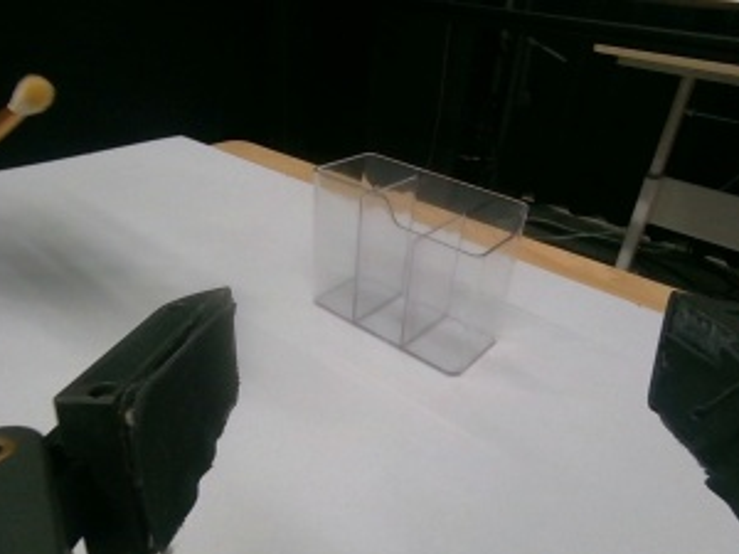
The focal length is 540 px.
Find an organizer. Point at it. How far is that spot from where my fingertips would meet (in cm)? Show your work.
Where the fingertips would meet: at (432, 326), depth ≈ 11.2 cm
Organizer: at (419, 259), depth ≈ 31.4 cm
Ahead = object depth − fingertip depth = 31.4 − 11.2 = 20.2 cm
Right of the fingertips ≈ 0.8 cm
Down from the fingertips ≈ -2.7 cm
Straight-line distance = √(ahead² + right² + down²) = √(20.2² + 0.8² + (-2.7)²) = 20.4 cm
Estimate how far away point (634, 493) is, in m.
0.27
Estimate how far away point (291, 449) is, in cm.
27.5
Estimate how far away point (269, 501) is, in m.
0.25
